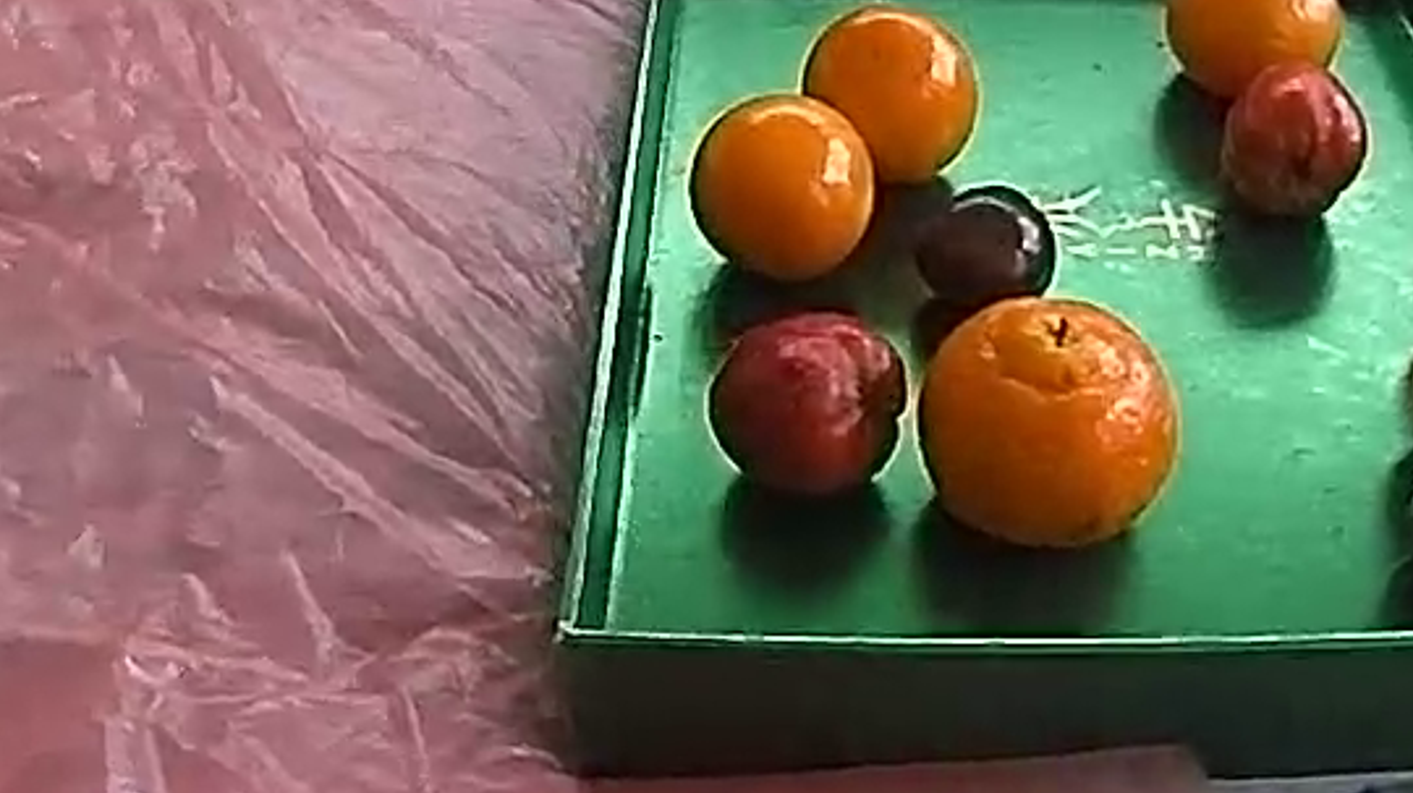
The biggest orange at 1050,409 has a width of 4.5 centimetres.
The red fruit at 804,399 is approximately 3.3 centimetres in width.
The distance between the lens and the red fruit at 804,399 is 27.6 centimetres.
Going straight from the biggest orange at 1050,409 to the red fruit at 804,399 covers 4.2 centimetres.
